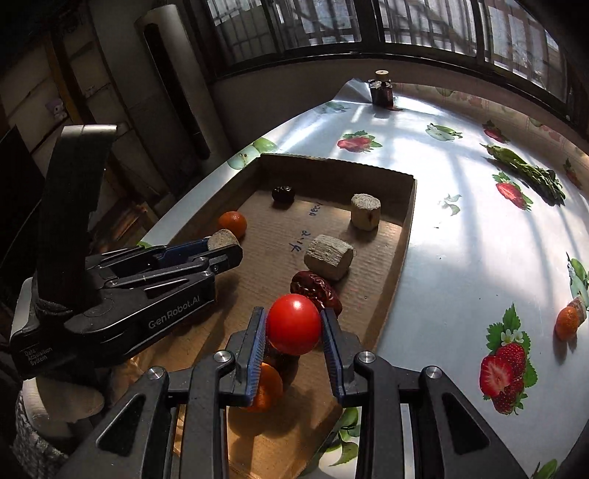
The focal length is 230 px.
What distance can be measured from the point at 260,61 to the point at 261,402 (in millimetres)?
1854

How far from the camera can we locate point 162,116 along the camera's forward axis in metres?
1.344

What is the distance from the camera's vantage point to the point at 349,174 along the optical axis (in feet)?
0.764

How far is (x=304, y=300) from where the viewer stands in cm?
11.6

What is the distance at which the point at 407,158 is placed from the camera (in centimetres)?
27.9

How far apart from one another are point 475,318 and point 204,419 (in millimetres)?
195

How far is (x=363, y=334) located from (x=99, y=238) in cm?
144.4

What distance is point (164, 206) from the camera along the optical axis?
1.748 meters

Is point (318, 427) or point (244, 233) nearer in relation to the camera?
point (318, 427)

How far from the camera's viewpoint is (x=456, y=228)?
18.9cm

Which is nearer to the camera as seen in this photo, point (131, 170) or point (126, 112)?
point (126, 112)

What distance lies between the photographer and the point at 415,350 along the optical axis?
13.6 cm

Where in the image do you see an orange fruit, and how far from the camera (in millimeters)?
(268, 387), 118 millimeters

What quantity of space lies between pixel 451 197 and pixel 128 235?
1.241 metres

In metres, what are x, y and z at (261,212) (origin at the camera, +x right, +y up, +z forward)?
(-0.035, 0.049, 0.260)

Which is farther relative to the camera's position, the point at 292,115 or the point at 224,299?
the point at 292,115

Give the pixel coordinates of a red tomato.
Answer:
(293, 324)

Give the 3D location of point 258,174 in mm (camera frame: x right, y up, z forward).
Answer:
(-44, 109, 294)

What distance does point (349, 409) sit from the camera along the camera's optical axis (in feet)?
0.403
